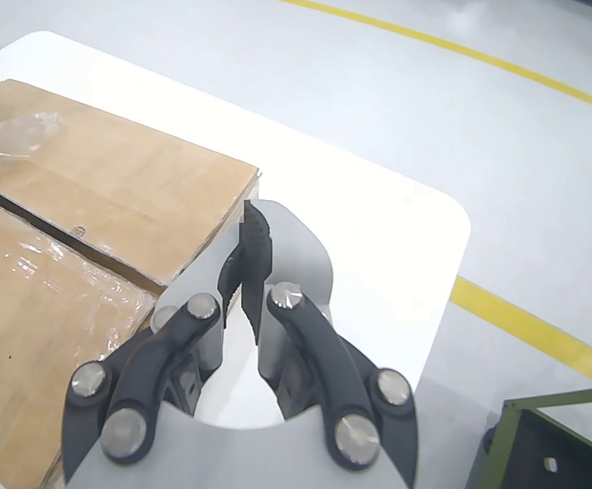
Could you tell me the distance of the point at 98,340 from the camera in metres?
0.16

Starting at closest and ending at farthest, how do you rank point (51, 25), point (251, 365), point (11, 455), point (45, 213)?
point (11, 455) < point (45, 213) < point (251, 365) < point (51, 25)

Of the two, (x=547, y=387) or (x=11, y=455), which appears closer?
(x=11, y=455)

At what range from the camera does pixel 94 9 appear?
1.77 m

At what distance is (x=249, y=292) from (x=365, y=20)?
2299 millimetres

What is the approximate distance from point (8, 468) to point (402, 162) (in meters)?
1.40

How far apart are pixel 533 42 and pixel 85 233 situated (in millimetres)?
2658

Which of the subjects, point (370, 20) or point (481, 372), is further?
point (370, 20)

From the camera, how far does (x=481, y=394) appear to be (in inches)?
36.99

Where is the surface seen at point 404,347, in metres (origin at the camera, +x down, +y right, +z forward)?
(0.110, 0.110, 0.350)

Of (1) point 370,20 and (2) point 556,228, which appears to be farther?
(1) point 370,20

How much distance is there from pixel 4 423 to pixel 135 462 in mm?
164

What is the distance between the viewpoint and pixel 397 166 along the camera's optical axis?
1.32 meters

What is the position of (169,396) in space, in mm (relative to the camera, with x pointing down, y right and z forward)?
(35, -29, 68)

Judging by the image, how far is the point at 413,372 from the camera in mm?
340

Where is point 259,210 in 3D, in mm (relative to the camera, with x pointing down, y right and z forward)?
(-11, -14, 104)

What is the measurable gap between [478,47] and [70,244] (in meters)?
2.34

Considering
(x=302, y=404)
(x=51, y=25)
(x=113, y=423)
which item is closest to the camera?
(x=113, y=423)

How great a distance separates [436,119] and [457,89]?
29.5 centimetres

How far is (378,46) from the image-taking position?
174.4 centimetres

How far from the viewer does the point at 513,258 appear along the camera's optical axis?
116.9 cm

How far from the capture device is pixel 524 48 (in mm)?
1885

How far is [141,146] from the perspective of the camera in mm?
238
